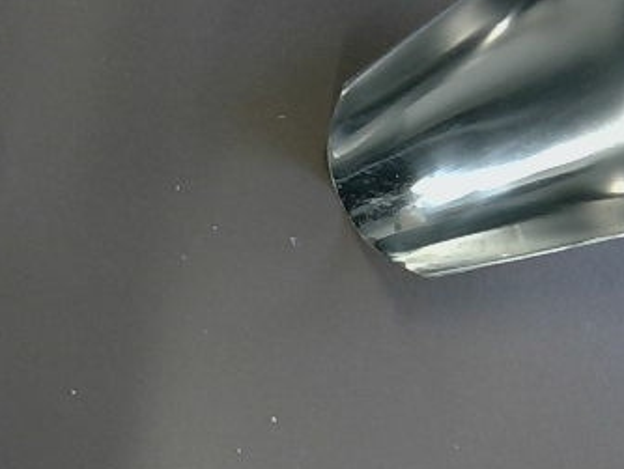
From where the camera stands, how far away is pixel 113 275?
0.295 metres

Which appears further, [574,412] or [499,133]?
[574,412]

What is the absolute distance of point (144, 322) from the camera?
29.6 centimetres

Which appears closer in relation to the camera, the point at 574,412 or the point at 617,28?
the point at 617,28

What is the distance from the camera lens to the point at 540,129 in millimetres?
287

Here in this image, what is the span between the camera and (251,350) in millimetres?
300

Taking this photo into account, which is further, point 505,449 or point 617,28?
point 505,449

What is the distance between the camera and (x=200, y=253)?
29.8 centimetres

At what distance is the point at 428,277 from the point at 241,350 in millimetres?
70

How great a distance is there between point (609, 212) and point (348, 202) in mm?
85

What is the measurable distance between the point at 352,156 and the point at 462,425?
0.103 m

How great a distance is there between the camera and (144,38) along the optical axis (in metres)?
0.296

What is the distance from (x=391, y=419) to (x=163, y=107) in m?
0.135

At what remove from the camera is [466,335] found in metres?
0.307

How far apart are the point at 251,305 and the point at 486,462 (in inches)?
3.95

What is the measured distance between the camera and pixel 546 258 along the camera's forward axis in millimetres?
309

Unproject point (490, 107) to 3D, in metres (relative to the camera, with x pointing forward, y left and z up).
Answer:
(0.287, -0.058, 0.041)

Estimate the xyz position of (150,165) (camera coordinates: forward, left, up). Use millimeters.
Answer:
(296, 56, 24)

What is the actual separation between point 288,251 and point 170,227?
1.65 inches

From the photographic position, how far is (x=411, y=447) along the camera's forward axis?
30.5 centimetres

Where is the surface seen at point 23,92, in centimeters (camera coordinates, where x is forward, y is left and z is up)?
(29.3, 9.9, 4.9)
